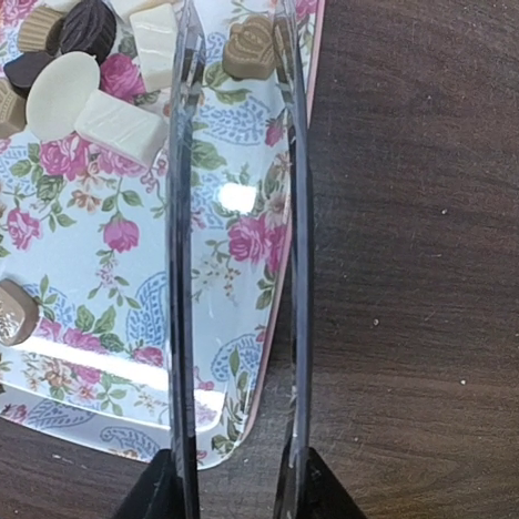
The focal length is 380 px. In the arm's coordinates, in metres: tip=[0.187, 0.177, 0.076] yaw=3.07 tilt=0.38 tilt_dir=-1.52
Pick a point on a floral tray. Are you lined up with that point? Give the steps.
Floral tray: at (75, 233)
Going straight down, the gripper lands at: (242, 398)
Gap right in the picture: about -0.071 m
Gap up in the picture: about 0.066 m
Picture right, in the arm's axes = (cos(yaw), sin(yaw)) = (cos(3.07), sin(3.07)) = (-0.997, 0.072)
Picture up, in the arm's axes = (-sin(yaw), cos(yaw)) = (-0.072, -0.997)
Move = gap right * picture right + gap up * picture up = -0.071 * (-0.997, 0.072) + 0.066 * (-0.072, -0.997) = (0.066, -0.071) m
New position = tip + move = (0.187, 0.177) + (0.066, -0.071) = (0.253, 0.106) m
Length of the move = sqrt(0.066^2 + (-0.071)^2) = 0.097 m
Lined up (within 0.02 m)? 0.097 >= 0.02, so no
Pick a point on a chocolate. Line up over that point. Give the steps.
Chocolate: at (88, 32)
Going straight down, the gripper lands at: (242, 398)
Gap right in the picture: about -0.062 m
Gap up in the picture: about 0.153 m
Picture right, in the arm's axes = (cos(yaw), sin(yaw)) = (cos(3.07), sin(3.07)) = (-0.997, 0.072)
Picture up, in the arm's axes = (-sin(yaw), cos(yaw)) = (-0.072, -0.997)
Move = gap right * picture right + gap up * picture up = -0.062 * (-0.997, 0.072) + 0.153 * (-0.072, -0.997) = (0.051, -0.157) m
New position = tip + move = (0.187, 0.177) + (0.051, -0.157) = (0.238, 0.020) m
Length of the move = sqrt(0.051^2 + (-0.157)^2) = 0.165 m
Lined up before the move (within 0.02 m)? 0.165 >= 0.02, so no
